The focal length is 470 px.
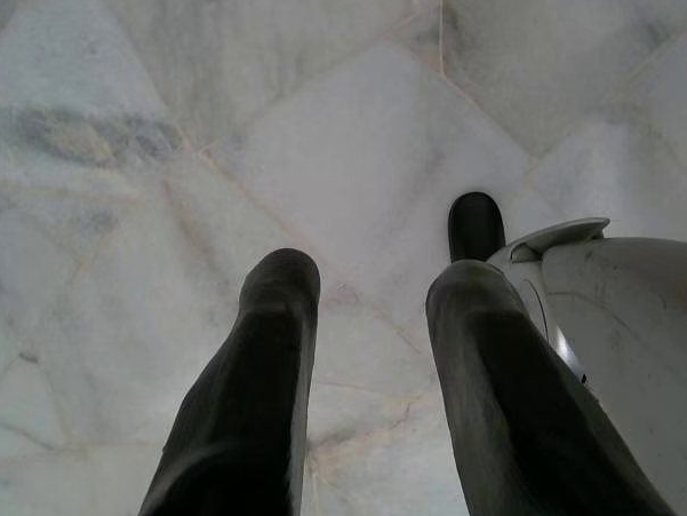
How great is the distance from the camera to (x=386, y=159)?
2.066ft

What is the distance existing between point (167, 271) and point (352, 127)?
33.9 cm

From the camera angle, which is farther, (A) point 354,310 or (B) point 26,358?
(B) point 26,358

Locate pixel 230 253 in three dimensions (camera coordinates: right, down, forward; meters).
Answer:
(-0.163, -0.006, 0.668)

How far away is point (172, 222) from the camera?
67.5cm

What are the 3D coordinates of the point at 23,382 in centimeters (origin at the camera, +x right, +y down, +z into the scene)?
(-51.2, 19.9, 73.3)

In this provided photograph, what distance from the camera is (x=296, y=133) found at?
0.642 meters

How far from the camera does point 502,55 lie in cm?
60.2

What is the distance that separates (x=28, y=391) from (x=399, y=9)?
2.628ft

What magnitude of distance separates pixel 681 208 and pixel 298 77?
0.528m

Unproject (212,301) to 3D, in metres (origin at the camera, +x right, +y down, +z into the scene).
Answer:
(-0.192, 0.064, 0.677)

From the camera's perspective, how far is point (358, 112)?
2.065 feet

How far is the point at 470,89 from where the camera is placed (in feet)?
1.999

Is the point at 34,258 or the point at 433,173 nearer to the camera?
the point at 433,173

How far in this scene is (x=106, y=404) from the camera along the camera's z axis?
0.717 m

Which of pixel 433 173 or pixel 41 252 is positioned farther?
pixel 41 252

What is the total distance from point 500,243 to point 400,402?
0.852 ft

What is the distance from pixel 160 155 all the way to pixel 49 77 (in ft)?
0.681

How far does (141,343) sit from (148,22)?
1.532 feet

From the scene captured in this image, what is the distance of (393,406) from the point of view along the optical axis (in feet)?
2.153

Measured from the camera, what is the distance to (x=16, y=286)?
71.8 cm
